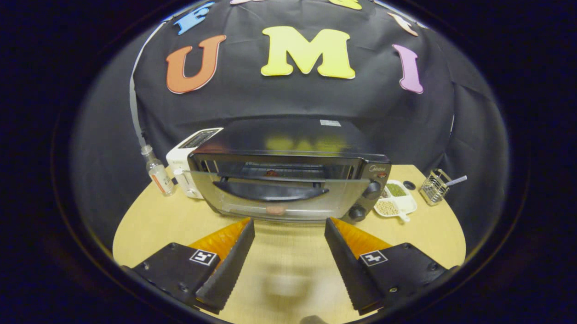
Measured in 3D, the distance from the point at (381, 170) to the point at (208, 65) is 27 in.
Along the optical axis, the point at (251, 78) is offset behind the point at (237, 142) by 8 in.
Measured in 3D, the distance from the point at (237, 142) to the point at (267, 257) is 10 in.
The Euclidean distance from the point at (289, 222) to the point at (348, 252) measures 9 in.
The z-distance from the camera to the point at (381, 170) is 7 in.
Out of the point at (348, 252) and the point at (208, 65), the one further from the camera is the point at (208, 65).
From where the picture was taken, the point at (289, 222) is about 11 in away.
